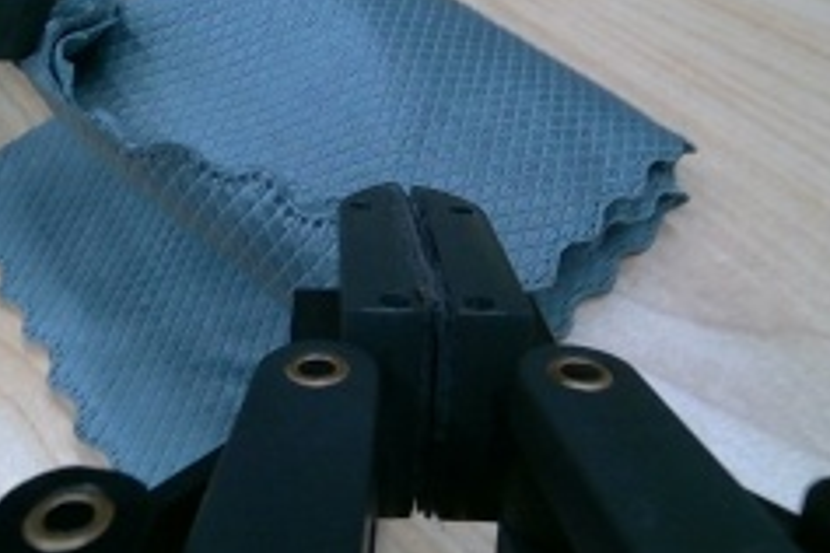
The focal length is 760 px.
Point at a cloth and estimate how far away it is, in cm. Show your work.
Pixel: (257, 89)
Edges: (6, 271), (556, 62)
Apparent span = √((556 − 6)² + (271 − 62)²) = 588 px
Real span ≈ 12.6 cm
Depth = focal length × real span ÷ apparent span = 760 × 12.6 ÷ 588 = 16.3 cm
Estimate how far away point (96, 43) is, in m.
0.159
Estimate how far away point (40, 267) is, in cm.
17.0
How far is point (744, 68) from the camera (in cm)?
18.0
